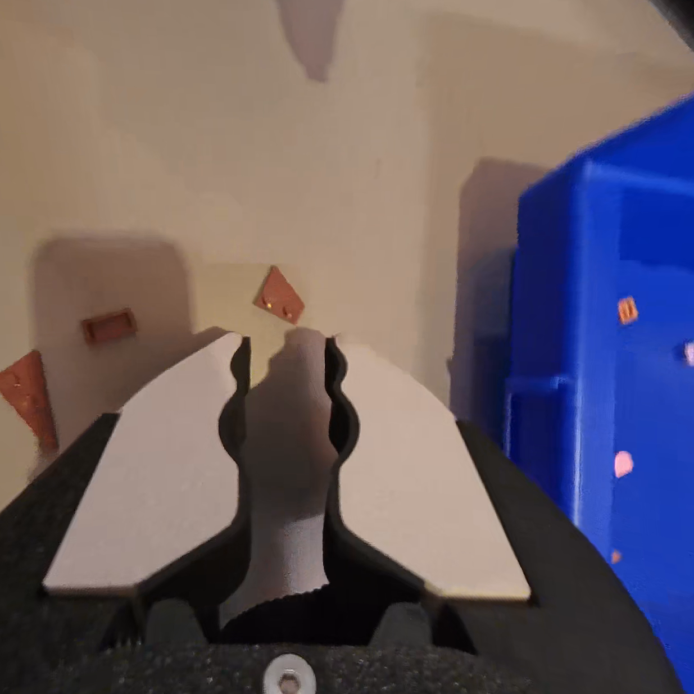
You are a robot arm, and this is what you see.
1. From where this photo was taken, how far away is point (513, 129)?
19.4 centimetres
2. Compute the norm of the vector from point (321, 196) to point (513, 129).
8.5 centimetres
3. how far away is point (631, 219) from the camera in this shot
16.3 centimetres
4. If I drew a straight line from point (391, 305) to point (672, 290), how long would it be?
12.2 centimetres
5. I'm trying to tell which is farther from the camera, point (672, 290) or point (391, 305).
point (672, 290)
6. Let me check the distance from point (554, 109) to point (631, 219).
6.7 centimetres
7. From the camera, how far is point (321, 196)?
16.6 centimetres
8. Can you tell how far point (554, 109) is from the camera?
20.1 centimetres
